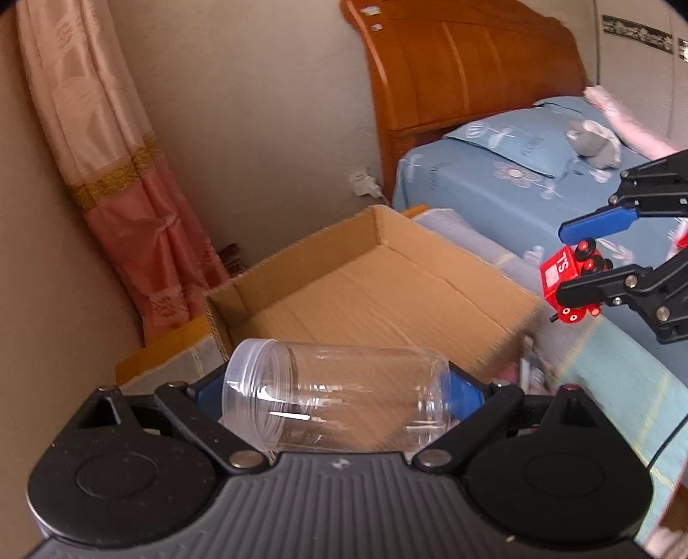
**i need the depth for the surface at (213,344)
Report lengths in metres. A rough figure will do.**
0.37

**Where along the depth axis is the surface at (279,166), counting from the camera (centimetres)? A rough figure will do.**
101

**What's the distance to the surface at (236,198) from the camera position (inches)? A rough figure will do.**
39

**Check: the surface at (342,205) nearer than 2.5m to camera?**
Yes.

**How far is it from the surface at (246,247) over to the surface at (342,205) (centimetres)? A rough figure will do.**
41

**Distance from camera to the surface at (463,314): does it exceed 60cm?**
No.

